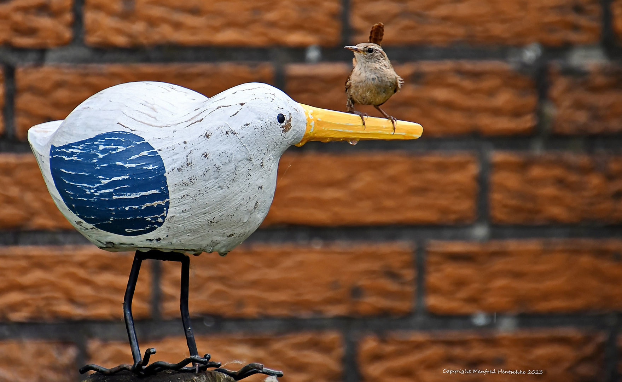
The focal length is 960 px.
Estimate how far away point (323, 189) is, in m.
0.925
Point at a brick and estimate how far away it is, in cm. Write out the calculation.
Location: (91, 80)
Edge pixels: (17, 94), (271, 67)
Apparent span = √((271 - 17)² + (94 - 67)²) = 255 px
Actual span ≈ 24.0 cm
Depth = focal length × actual span / apparent span = 960 × 24.0 / 255 = 90.4 cm
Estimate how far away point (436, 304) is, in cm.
93.3
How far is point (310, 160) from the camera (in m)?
0.924
